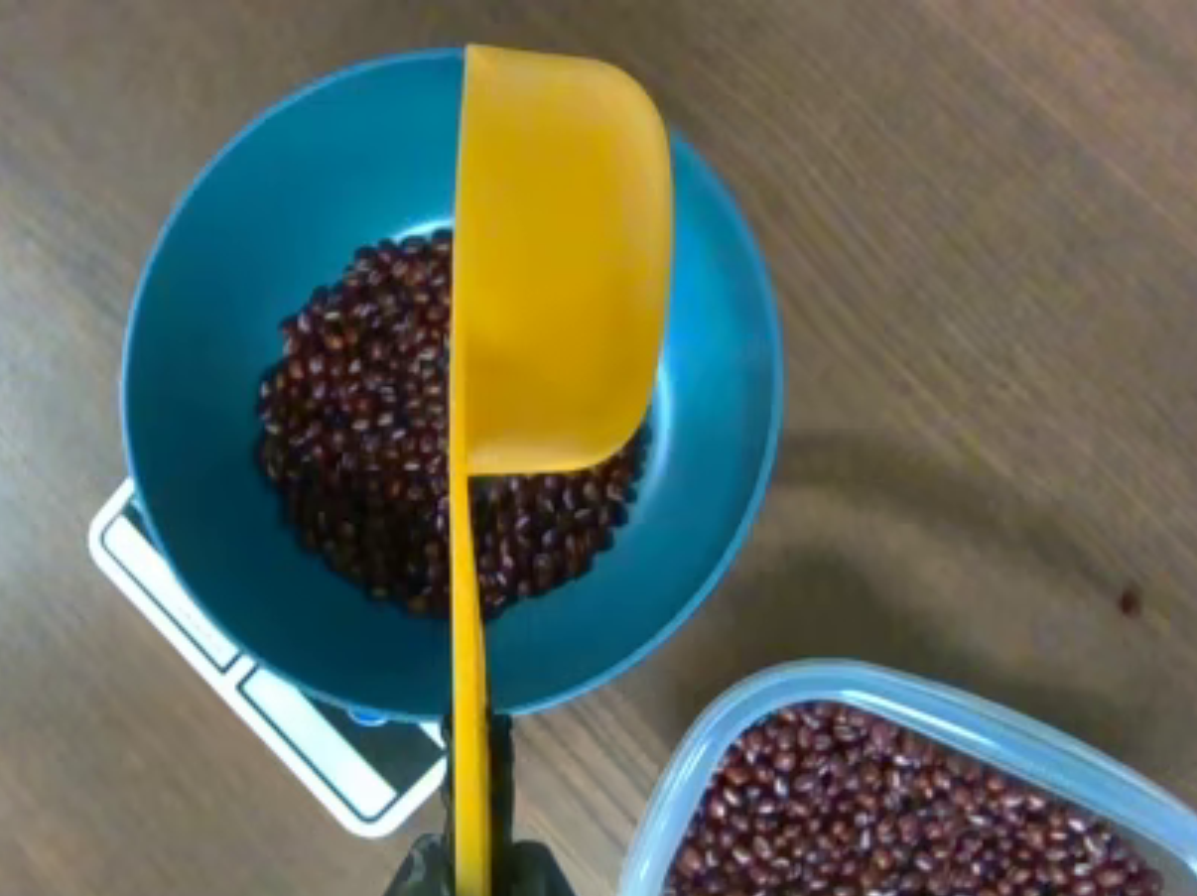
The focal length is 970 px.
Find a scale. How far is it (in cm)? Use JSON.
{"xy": [367, 760], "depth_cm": 33.0}
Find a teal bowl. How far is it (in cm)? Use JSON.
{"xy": [334, 177], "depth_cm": 27.4}
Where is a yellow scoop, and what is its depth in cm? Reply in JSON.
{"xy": [567, 197], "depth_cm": 12.5}
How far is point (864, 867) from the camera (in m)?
0.292
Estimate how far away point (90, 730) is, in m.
0.362
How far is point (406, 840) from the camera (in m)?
0.346
